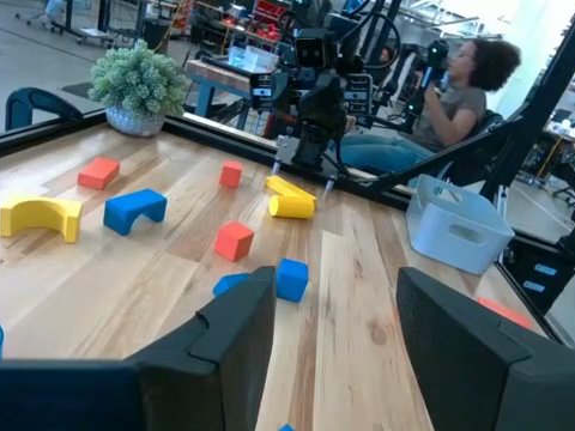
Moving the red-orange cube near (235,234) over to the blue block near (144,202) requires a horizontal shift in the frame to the left.
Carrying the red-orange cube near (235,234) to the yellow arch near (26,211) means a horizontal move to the left in the frame.
